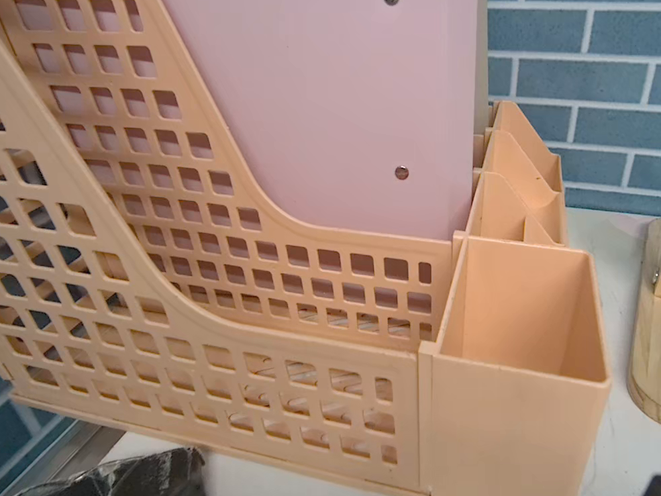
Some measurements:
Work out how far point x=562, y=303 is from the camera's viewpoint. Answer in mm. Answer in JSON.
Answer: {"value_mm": 221}
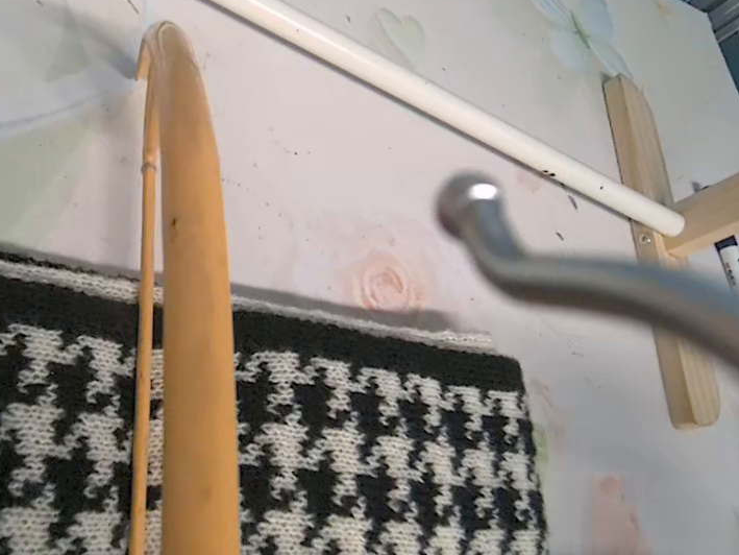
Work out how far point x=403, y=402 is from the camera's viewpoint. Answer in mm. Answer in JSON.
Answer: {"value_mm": 273}
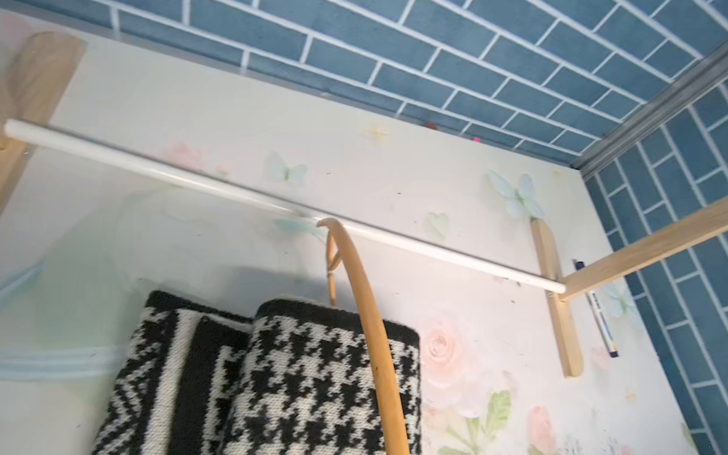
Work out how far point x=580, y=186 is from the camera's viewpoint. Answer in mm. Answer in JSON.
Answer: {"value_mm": 675}
